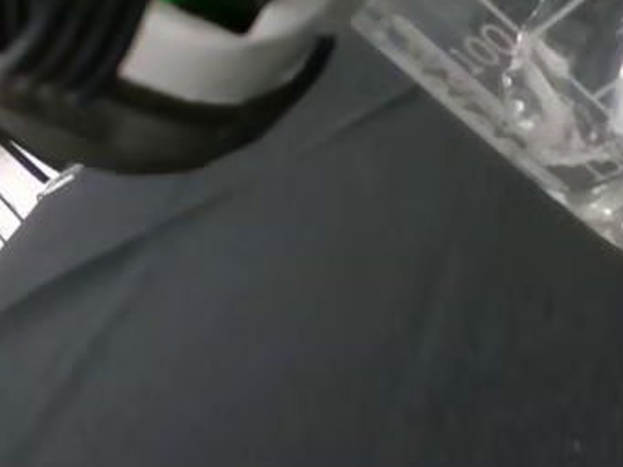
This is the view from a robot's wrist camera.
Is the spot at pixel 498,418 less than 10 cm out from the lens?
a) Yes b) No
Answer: b
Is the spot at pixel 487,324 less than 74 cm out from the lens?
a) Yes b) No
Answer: a
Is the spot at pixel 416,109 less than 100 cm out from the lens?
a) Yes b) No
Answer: a
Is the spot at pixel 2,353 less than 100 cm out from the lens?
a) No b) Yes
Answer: b
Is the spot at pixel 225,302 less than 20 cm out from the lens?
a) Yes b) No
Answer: b
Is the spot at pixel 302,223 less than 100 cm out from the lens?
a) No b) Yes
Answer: b
